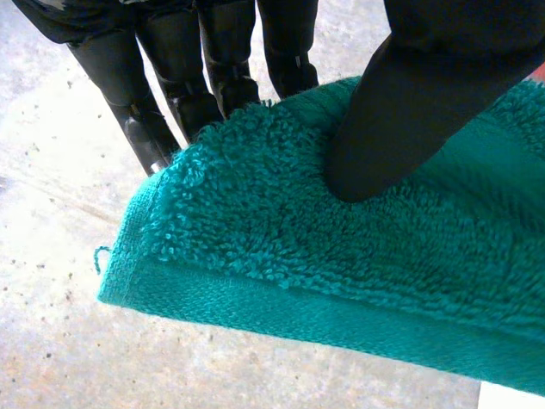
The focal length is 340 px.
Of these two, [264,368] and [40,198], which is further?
[40,198]

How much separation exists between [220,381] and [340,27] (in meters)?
0.94

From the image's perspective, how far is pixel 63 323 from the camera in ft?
2.04

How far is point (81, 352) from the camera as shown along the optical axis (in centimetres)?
60.3

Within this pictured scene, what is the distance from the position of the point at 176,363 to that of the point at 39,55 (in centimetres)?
85.0

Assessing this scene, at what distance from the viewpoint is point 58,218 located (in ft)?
2.31

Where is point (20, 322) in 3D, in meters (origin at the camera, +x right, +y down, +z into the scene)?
(-0.467, 0.219, 0.618)

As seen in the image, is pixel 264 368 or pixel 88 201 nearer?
pixel 264 368

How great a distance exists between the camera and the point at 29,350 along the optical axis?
600 mm

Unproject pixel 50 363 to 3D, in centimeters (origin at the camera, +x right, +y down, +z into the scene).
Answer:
(-39.5, 28.4, 59.3)

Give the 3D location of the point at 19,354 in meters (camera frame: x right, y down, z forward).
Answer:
(-0.453, 0.268, 0.597)

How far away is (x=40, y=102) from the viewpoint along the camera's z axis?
0.82 m

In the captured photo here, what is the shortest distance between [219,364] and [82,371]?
243 millimetres

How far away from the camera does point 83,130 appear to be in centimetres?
79.2

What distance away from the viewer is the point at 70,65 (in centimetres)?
87.0

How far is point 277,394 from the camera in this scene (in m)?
0.59

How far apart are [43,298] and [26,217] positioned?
0.18 metres

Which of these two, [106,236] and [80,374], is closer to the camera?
[80,374]

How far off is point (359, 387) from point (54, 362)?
0.55m

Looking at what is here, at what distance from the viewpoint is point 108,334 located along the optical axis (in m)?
0.62

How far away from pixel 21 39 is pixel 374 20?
97.0cm
